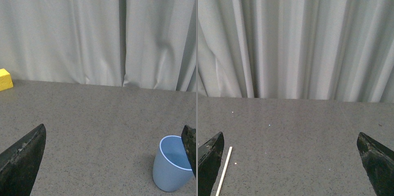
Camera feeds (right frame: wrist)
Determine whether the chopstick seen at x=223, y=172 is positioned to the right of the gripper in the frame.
no
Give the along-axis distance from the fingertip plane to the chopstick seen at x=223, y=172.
174 mm
